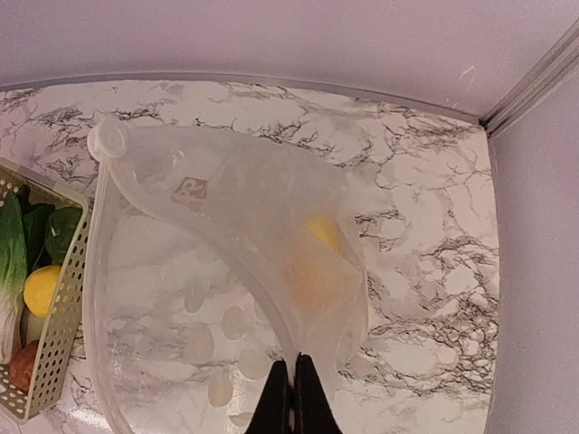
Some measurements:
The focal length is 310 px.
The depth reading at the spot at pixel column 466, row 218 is 39.9 cm.
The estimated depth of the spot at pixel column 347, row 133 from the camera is 42.4 cm.
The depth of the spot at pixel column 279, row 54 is 41.0 cm.
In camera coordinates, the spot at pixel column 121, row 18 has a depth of 34.1 cm.
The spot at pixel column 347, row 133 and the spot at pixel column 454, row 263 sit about 23.6 cm from each other.
